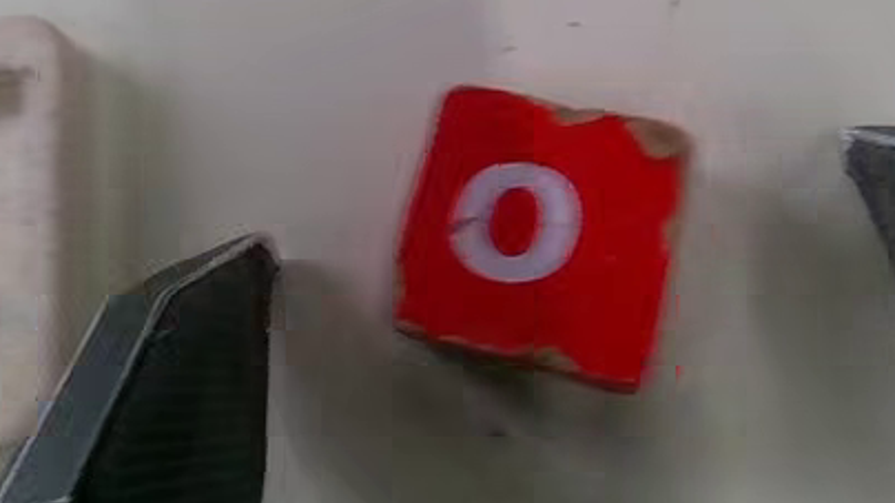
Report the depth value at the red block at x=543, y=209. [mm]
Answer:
Approx. 96 mm.
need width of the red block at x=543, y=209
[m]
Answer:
Approx. 0.029 m.
